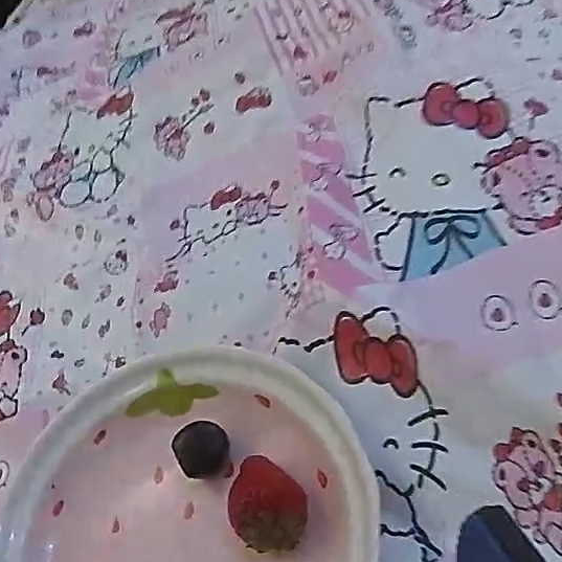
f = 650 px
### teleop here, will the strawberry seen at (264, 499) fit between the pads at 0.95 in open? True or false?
False

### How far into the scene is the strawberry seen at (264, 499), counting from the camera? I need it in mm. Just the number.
257

